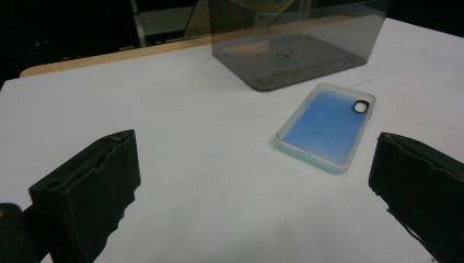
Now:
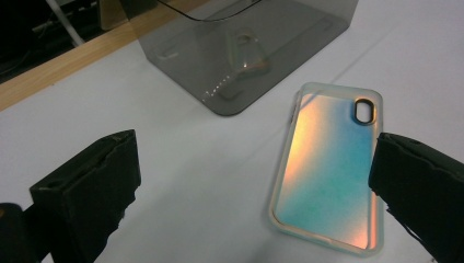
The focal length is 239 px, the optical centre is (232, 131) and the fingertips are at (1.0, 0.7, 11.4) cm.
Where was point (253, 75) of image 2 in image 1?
[285, 75]
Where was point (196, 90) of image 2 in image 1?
[242, 74]
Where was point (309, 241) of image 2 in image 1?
[298, 159]
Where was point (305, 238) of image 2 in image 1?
[296, 155]
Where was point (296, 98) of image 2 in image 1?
[312, 91]
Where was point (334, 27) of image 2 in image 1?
[354, 62]
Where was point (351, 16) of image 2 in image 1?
[368, 58]
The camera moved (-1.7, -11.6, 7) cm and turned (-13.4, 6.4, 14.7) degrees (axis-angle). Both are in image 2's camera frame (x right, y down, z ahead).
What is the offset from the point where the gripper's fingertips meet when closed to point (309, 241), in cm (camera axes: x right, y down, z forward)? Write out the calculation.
Match in image 1: (298, 159)
Lens distortion: small
Without the rotation = (298, 159) rotated by (13.4, -6.4, -14.7) degrees = (268, 89)
Disparity in y = 89 - 241 = -152 px
Pixels from centre = 89 - 131 = -42 px
Depth = (focal length * move down - pixels from centre * move ahead) / disparity = (239 * (-11.6) - (-42) * 7) / (-152) = (-2772.4 - (-294)) / (-152) = -2478.4 / (-152) = 16.3 cm
Right of the camera = (x - centre x) * depth / focal length = (309 - 232) * 16.3 / 239 = 5.3 cm
Down from the camera = (y - centre y) * depth / focal length = (241 - 131) * 16.3 / 239 = 7.5 cm
From the fingertips = (right, down, depth) - fingertips = (5.3, 7.5, 16.3) - (1.0, 0.7, 11.4) = (4.3, 6.8, 4.9) cm
Would closing now pinch that exact spot? no
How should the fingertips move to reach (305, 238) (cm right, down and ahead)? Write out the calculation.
Match in image 1: (296, 155)
Lens distortion: small
Without the rotation = (296, 155) rotated by (13.4, -6.4, -14.7) degrees = (266, 86)
Disparity in y = 86 - 238 = -152 px
Pixels from centre = 86 - 131 = -45 px
Depth = (focal length * move down - pixels from centre * move ahead) / disparity = (239 * (-11.6) - (-45) * 7) / (-152) = (-2772.4 - (-315)) / (-152) = -2457.4 / (-152) = 16.2 cm
Right of the camera = (x - centre x) * depth / focal length = (305 - 232) * 16.2 / 239 = 4.9 cm
Down from the camera = (y - centre y) * depth / focal length = (238 - 131) * 16.2 / 239 = 7.3 cm
From the fingertips = (right, down, depth) - fingertips = (4.9, 7.3, 16.2) - (1.0, 0.7, 11.4) = (3.9, 6.6, 4.8) cm
Would closing now pinch that exact spot? no
